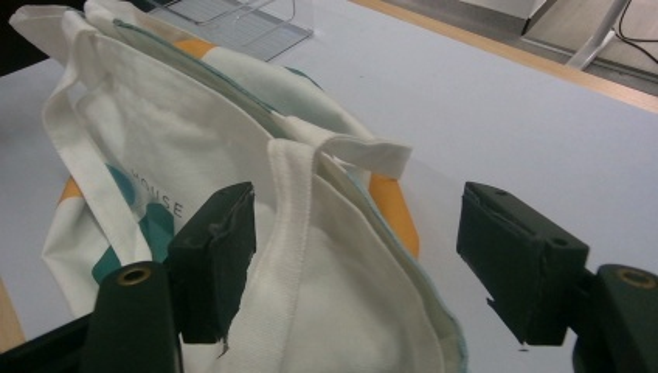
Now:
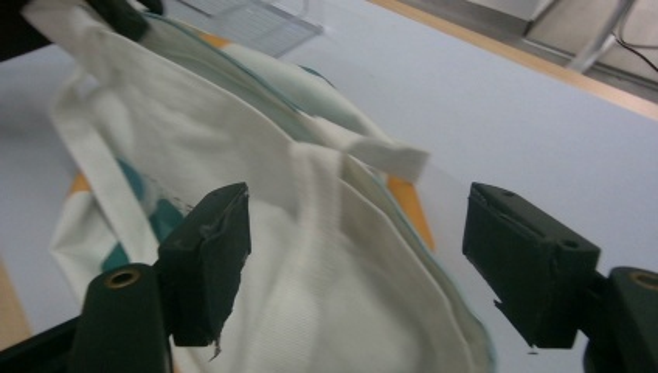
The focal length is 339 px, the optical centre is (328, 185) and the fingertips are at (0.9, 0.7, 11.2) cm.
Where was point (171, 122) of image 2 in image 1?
[161, 121]
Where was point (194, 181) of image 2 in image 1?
[183, 179]
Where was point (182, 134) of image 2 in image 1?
[171, 133]
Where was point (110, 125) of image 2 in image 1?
[101, 128]
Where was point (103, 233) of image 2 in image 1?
[94, 238]
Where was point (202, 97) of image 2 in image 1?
[190, 96]
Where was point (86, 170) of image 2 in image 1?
[77, 175]
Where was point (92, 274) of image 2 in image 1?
[83, 278]
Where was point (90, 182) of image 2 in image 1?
[81, 187]
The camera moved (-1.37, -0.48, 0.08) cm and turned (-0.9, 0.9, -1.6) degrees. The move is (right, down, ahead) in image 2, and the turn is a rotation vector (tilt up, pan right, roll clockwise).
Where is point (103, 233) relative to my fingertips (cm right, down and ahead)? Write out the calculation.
Same point in image 1: (94, 238)
Lens distortion: small
Without the rotation = (94, 238) rotated by (0.9, -0.9, 1.6) degrees = (85, 226)
Parallax in x = 85 − 103 = -18 px
Pixels from centre = 85 − 328 = -243 px
Depth = (focal length × move right − pixels from centre × move ahead) / parallax = (339 × (-1.37) − (-243) × 0.08) / (-18) = (-464.43 − (-19.44)) / (-18) = -444.99 / (-18) = 24.7 cm
Right of the camera ≈ -16.6 cm
Down from the camera ≈ 3.5 cm
Offset = (right, down, depth) − fingertips = (-16.6, 3.5, 24.7) − (0.9, 0.7, 11.2) = (-17.5, 2.8, 13.5) cm
Between the fingers? no
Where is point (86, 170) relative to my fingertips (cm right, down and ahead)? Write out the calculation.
Same point in image 1: (77, 175)
Lens distortion: small
Without the rotation = (77, 175) rotated by (0.9, -0.9, 1.6) degrees = (69, 162)
Parallax in x = 69 − 86 = -17 px
Pixels from centre = 69 − 328 = -259 px
Depth = (focal length × move right − pixels from centre × move ahead) / parallax = (339 × (-1.37) − (-259) × 0.08) / (-17) = (-464.43 − (-20.72)) / (-17) = -443.71 / (-17) = 26.1 cm
Right of the camera ≈ -18.9 cm
Down from the camera ≈ -1.2 cm
Offset = (right, down, depth) − fingertips = (-18.9, -1.2, 26.1) − (0.9, 0.7, 11.2) = (-19.8, -1.9, 14.9) cm
Between the fingers? no
